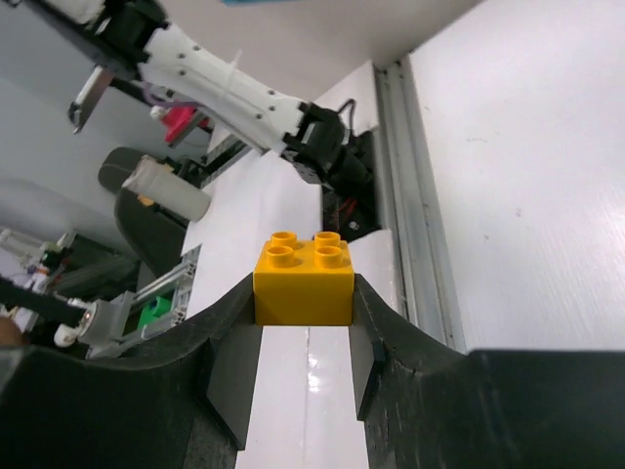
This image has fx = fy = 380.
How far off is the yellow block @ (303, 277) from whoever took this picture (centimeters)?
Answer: 12.5 cm.
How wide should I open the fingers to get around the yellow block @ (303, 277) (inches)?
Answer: 1.3 in.
